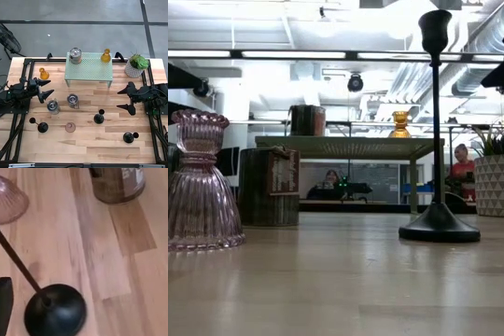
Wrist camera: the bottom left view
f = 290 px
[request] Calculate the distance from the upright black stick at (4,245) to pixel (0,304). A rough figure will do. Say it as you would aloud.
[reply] thirteen centimetres
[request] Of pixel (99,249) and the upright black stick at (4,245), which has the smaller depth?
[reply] the upright black stick at (4,245)
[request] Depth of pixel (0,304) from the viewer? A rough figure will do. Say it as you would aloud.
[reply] ten centimetres
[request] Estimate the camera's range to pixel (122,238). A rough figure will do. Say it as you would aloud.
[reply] thirty-seven centimetres
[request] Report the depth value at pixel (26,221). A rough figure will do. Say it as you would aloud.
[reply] forty-two centimetres
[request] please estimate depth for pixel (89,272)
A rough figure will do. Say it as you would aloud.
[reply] thirty-five centimetres
